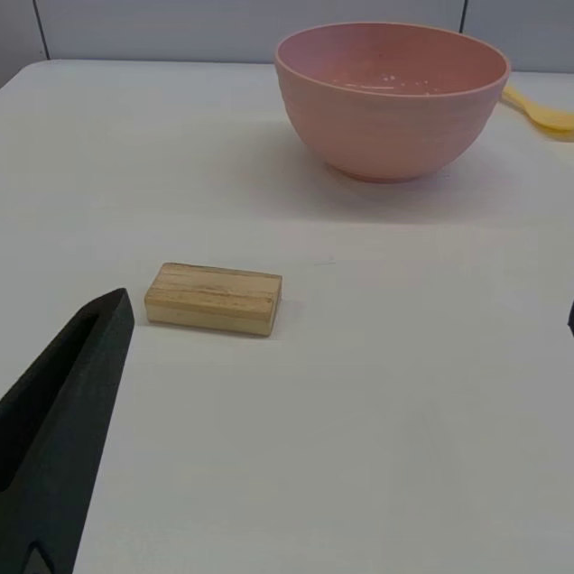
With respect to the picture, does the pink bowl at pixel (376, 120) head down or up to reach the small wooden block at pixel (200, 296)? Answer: down
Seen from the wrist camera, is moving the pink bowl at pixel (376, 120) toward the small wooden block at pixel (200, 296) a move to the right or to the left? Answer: left
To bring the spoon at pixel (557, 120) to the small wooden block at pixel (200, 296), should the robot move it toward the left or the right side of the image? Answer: left
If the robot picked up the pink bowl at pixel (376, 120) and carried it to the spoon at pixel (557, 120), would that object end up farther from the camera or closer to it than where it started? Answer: farther
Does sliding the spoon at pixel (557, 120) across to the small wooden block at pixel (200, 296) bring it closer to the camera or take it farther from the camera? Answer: closer
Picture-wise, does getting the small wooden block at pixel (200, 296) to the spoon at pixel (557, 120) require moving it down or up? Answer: up
